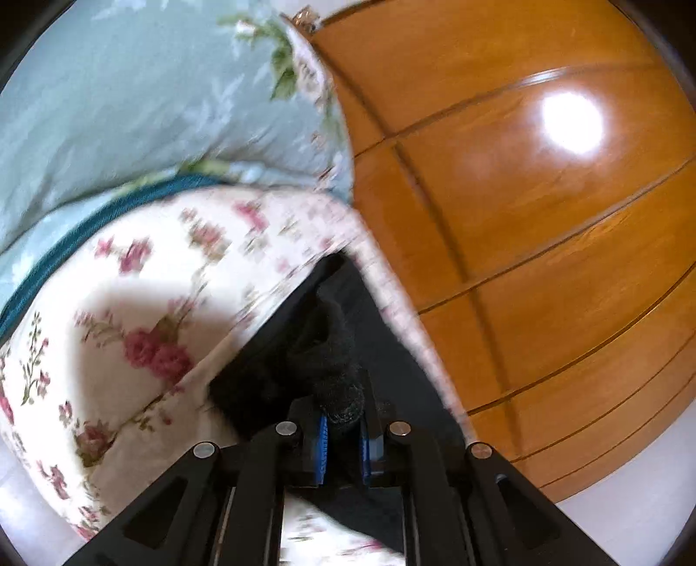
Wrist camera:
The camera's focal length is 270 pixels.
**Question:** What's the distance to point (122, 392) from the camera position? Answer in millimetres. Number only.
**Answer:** 70

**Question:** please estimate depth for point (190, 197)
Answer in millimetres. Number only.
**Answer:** 139

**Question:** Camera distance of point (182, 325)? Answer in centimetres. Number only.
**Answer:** 10.3

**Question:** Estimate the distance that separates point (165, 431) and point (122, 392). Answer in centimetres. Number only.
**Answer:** 2.3

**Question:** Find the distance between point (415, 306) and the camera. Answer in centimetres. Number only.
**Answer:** 64.3

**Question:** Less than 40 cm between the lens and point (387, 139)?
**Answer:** no

